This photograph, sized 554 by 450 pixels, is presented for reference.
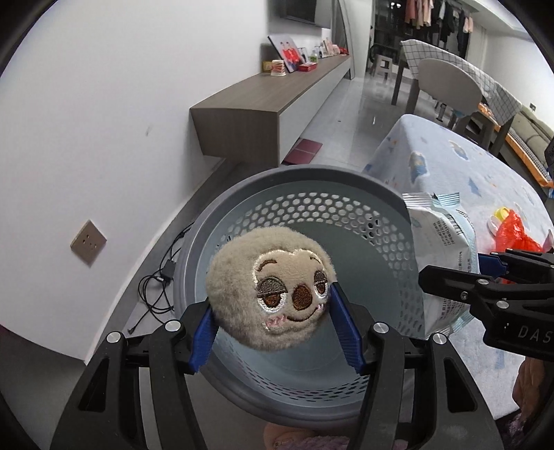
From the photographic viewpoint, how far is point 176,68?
447 mm

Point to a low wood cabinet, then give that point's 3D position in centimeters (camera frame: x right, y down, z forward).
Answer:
(263, 100), at (-4.4, -41.3, 58.0)

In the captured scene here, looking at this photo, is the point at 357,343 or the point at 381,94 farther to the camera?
the point at 381,94

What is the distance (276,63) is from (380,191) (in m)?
0.932

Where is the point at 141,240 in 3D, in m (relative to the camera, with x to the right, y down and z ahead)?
(-0.432, 0.026, 0.574)

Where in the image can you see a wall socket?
[88, 242]

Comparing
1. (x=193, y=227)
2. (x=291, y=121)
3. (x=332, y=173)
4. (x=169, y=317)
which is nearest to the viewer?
(x=193, y=227)

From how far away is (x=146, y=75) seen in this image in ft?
1.224

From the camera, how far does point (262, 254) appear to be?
0.308 feet

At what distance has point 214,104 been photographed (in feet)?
1.916

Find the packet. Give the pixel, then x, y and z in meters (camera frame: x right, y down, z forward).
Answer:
[447,235], at (0.111, 0.003, 0.106)

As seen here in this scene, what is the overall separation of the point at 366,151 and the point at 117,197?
1.196 m

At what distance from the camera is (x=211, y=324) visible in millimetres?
90

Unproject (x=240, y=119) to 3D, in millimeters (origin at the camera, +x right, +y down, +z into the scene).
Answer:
(-112, -338, 571)

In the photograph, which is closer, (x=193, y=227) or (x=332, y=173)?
(x=193, y=227)

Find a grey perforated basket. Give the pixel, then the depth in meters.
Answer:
(298, 180), 0.251 meters

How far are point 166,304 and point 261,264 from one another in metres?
0.651

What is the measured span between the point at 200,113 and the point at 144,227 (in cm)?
41.4

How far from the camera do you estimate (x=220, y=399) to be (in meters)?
0.420

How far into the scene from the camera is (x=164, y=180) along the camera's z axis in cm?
60.2

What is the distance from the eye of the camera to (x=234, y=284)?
84 millimetres
